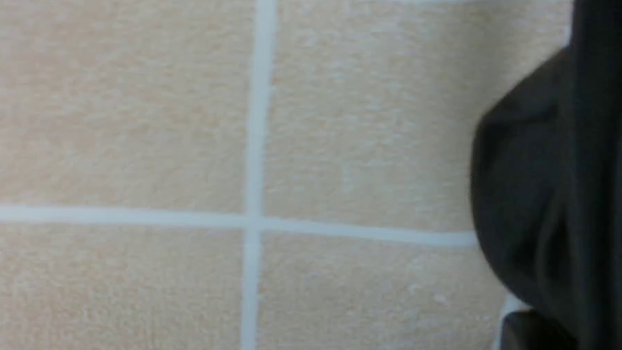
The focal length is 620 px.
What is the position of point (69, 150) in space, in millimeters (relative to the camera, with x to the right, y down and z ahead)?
(-37, -4, 97)

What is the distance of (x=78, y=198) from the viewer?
10.0 centimetres

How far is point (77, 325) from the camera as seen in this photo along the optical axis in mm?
110

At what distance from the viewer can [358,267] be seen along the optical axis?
0.343ft

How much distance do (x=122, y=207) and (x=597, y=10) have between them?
7.7cm

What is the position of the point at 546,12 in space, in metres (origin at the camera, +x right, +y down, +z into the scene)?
(0.034, -0.023, 0.090)

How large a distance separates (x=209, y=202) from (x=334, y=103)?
0.98 inches

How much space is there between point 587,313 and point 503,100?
0.115 ft

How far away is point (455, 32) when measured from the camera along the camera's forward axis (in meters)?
0.091

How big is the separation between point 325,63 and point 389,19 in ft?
0.036

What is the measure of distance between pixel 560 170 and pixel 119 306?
76mm

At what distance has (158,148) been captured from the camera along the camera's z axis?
0.096 meters

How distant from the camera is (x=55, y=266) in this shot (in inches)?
4.14

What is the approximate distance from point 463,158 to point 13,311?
0.263 ft

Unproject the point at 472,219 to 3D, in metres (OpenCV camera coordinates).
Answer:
(0.027, 0.007, 0.103)

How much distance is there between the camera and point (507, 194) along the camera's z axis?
0.099 m

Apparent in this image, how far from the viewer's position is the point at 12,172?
0.099m

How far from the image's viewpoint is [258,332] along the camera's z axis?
0.109 metres
